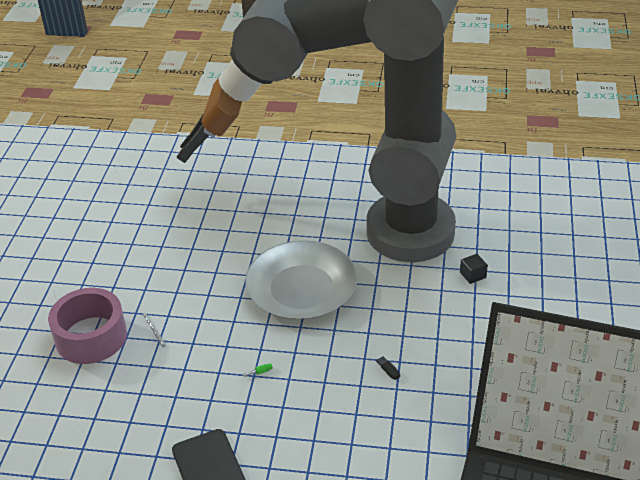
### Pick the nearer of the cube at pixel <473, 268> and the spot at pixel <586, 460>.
The spot at pixel <586, 460>

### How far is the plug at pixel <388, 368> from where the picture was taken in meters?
1.34m

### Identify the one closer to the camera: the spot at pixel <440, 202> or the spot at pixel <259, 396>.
The spot at pixel <259, 396>

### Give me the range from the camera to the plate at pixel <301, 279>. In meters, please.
1.48m

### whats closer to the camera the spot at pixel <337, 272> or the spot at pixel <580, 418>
The spot at pixel <580, 418>

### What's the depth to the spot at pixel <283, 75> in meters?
1.42m

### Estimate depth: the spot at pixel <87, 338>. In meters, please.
1.34m

